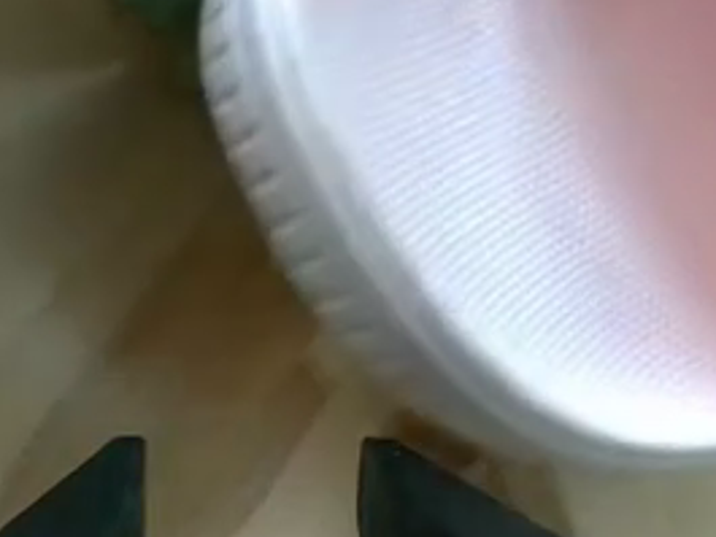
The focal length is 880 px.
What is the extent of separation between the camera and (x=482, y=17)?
121 mm

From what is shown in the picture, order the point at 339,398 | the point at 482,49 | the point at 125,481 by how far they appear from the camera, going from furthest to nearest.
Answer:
the point at 339,398
the point at 482,49
the point at 125,481

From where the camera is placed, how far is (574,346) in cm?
12.1

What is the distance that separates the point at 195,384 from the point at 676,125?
92 mm

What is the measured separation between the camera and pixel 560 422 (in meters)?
0.119

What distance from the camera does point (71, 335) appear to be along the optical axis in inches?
6.10

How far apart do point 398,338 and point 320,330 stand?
6.7cm

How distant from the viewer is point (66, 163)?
0.159 metres

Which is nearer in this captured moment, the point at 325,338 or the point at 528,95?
the point at 528,95

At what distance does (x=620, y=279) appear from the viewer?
0.410 feet

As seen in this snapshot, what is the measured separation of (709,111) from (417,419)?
0.089 metres

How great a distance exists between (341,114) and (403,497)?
0.045 meters

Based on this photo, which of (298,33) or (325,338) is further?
(325,338)

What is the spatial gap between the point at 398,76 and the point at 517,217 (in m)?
0.024

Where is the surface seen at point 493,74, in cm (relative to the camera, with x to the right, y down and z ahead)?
(1.7, -2.5, 12.1)

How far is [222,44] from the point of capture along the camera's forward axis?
0.346 ft

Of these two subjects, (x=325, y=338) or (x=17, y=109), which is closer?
(x=17, y=109)

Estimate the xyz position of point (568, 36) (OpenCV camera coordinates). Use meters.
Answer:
(0.027, -0.031, 0.126)

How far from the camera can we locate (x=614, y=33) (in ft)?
0.414

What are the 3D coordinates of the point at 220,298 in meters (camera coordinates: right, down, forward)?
(-0.027, 0.006, 0.170)

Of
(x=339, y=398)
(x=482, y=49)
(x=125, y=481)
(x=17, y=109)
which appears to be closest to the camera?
(x=125, y=481)

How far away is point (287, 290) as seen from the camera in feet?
0.584

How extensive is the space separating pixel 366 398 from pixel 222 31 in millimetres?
97
